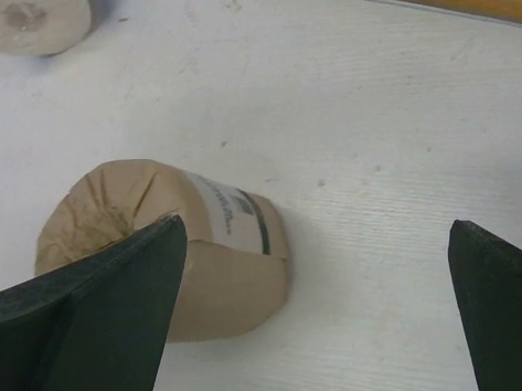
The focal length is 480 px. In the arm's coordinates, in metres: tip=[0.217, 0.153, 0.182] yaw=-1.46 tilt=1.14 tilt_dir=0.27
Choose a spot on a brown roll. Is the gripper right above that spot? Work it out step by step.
Brown roll: pixel (233, 288)
Where the gripper would land: (414, 257)
Offset right in the picture ≈ -0.095 m
Offset up in the picture ≈ -0.020 m
Picture right, in the arm's axes = (cos(yaw), sin(yaw)) = (cos(-1.46), sin(-1.46)) = (0.111, -0.994)
Picture up, in the arm's axes = (-sin(yaw), cos(yaw)) = (0.994, 0.111)
Move = offset right × picture right + offset up × picture up = -0.095 × (0.111, -0.994) + (-0.020) × (0.994, 0.111) = (-0.030, 0.092) m
New position = tip + move = (0.217, 0.153) + (-0.030, 0.092) = (0.187, 0.245) m
Length of the move = √((-0.030)² + 0.092²) = 0.097 m
Lined up (within 0.02 m)? 0.097 ≥ 0.02, so no
